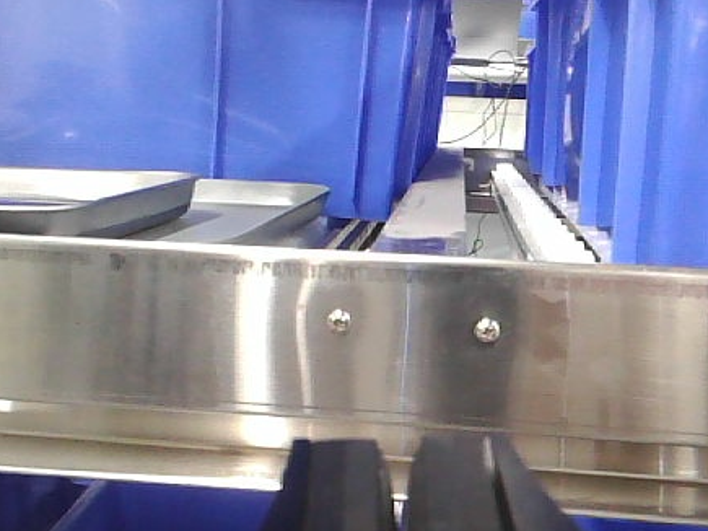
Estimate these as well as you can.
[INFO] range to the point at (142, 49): 56.2cm
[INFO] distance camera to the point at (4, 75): 57.4cm
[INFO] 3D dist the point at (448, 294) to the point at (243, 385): 8.5cm
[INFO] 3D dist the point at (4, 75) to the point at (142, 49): 10.0cm
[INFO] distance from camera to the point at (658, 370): 27.7cm
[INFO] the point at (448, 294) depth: 28.4cm
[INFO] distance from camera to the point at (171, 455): 31.4cm
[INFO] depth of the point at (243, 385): 30.2cm
